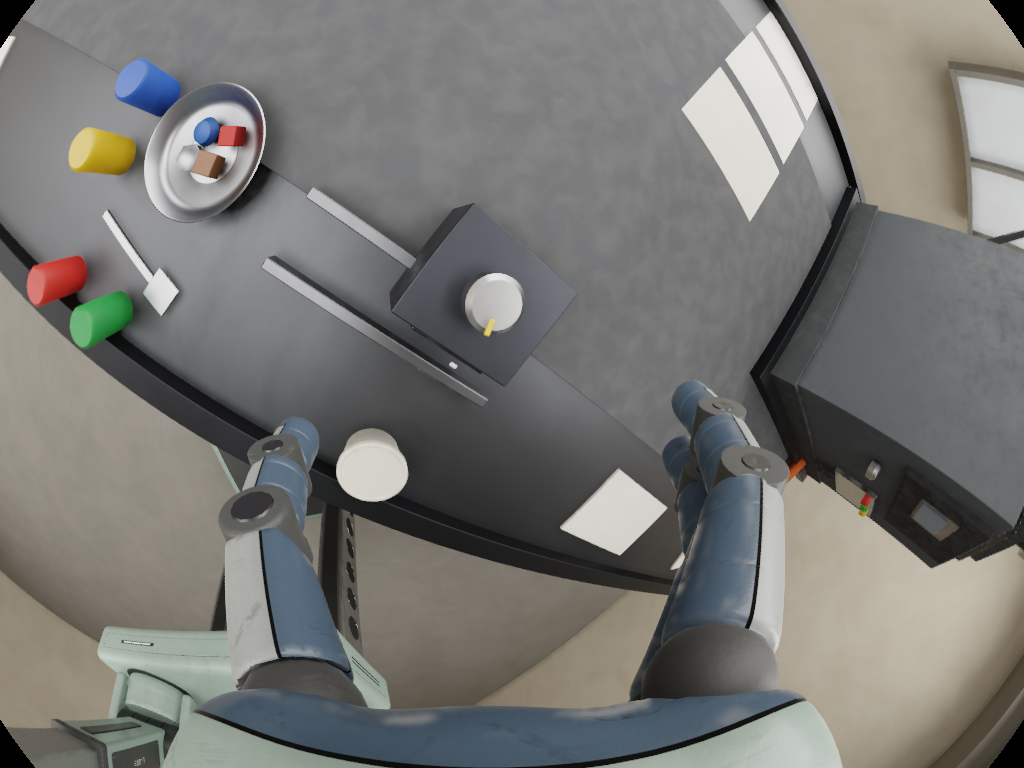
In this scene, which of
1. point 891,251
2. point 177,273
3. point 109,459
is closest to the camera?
point 177,273

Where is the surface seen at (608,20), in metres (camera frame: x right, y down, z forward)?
(0.152, -0.571, 0.364)

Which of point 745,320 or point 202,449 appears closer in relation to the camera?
point 745,320

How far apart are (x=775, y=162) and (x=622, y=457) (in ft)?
2.471

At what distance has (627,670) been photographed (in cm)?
231.1

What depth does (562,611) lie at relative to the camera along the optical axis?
2.556 metres

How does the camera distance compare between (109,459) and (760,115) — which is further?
(109,459)

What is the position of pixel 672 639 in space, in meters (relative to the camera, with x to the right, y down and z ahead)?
(0.021, 0.034, 0.038)

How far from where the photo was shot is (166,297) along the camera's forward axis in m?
0.333

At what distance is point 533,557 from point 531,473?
20.9 centimetres

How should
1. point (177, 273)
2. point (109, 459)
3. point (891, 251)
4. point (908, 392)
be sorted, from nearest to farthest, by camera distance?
1. point (177, 273)
2. point (908, 392)
3. point (891, 251)
4. point (109, 459)

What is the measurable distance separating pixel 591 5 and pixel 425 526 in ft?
2.981

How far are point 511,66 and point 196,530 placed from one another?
2203 mm

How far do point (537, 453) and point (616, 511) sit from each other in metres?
0.295

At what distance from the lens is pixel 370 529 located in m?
1.628

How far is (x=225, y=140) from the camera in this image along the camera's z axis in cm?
27.3

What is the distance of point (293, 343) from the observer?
437 mm

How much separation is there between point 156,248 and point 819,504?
333.6cm

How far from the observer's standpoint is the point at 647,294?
0.586m

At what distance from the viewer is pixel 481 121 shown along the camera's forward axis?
0.396m

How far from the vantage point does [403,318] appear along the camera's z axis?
0.362 m

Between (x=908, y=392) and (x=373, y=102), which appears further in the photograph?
(x=908, y=392)

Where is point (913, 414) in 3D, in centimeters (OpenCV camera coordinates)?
(82.0, 6.2, 42.8)
